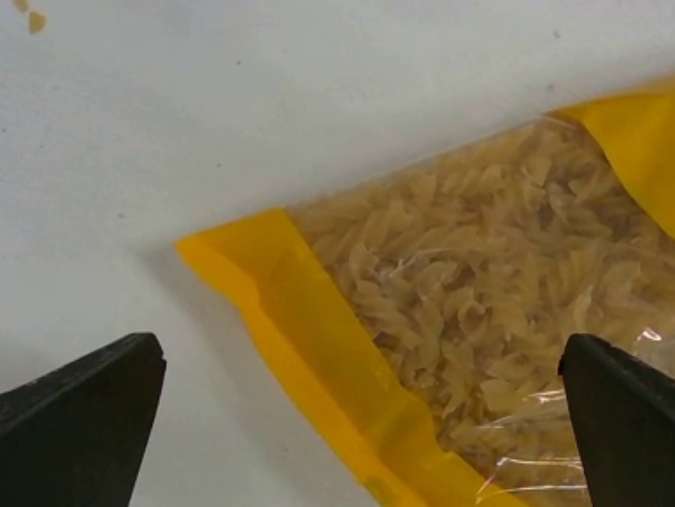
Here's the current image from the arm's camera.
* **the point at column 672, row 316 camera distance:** 196 millimeters.
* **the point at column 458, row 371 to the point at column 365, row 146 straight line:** 100 millimeters.
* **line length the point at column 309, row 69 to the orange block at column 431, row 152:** Not in the image.
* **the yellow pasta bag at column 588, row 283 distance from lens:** 204 millimeters.
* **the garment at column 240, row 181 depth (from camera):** Not visible.
